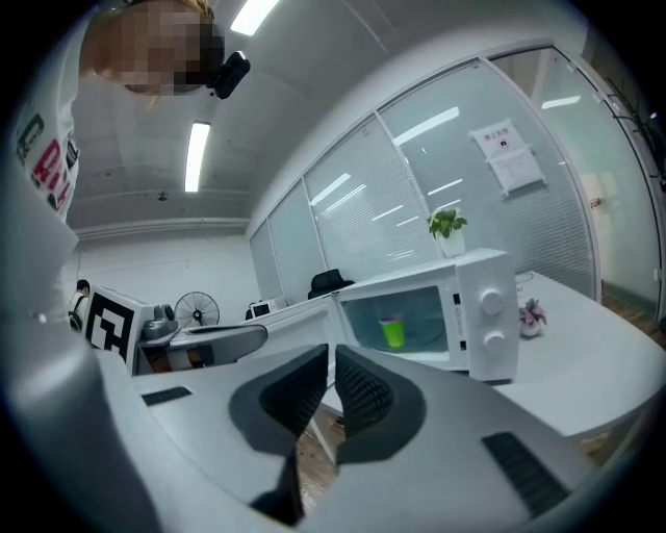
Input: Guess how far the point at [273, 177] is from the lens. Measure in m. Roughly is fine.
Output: 2.15 m
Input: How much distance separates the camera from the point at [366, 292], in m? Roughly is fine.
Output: 0.40 m
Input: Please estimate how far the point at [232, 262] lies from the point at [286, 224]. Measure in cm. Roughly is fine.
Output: 173 cm
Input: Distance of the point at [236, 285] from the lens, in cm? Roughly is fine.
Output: 283 cm
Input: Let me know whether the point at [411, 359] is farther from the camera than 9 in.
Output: yes
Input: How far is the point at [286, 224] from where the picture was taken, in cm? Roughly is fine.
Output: 207 cm
